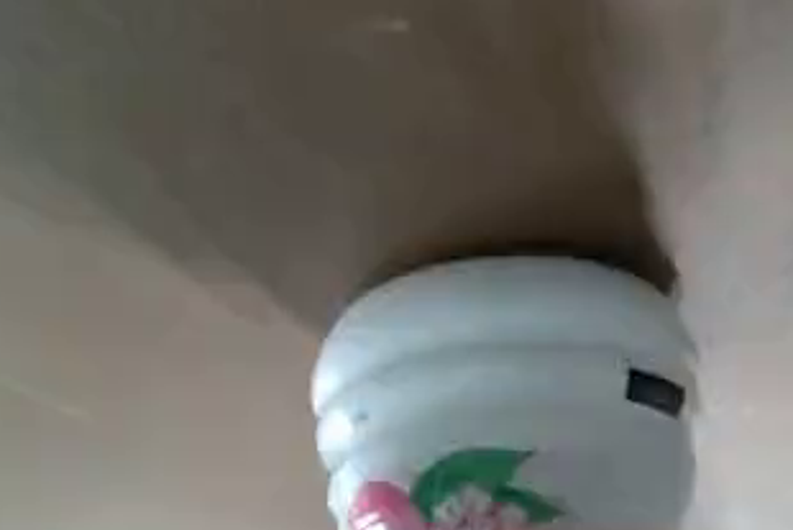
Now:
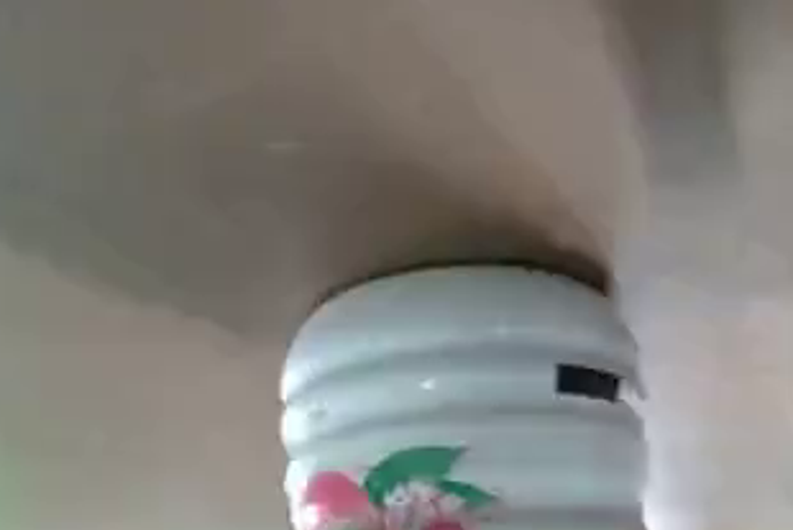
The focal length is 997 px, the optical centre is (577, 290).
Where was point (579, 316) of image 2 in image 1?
[649, 316]
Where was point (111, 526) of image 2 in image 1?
out of view
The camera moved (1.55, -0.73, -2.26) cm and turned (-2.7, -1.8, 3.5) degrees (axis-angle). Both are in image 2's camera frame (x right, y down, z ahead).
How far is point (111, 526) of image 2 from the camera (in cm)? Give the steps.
Same point in image 1: out of view, so can't triangulate
Depth by eye ≈ 31.9 cm
